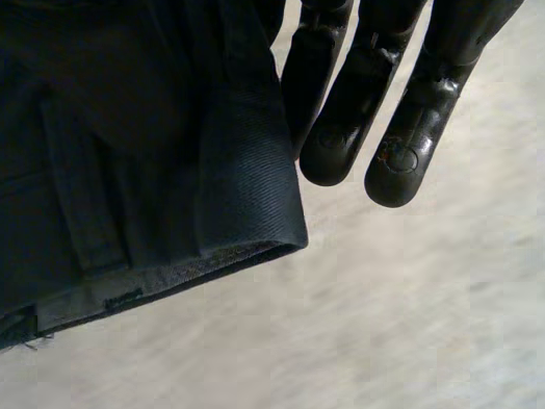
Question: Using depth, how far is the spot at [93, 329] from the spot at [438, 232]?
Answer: 13.7 inches

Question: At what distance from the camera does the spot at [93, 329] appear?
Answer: 15.0 inches

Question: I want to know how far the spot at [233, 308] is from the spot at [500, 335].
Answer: 10.3 inches

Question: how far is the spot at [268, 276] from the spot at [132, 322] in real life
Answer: 5.3 inches

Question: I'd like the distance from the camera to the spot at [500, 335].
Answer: 15.9 inches

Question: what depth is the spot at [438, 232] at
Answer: 16.3 inches

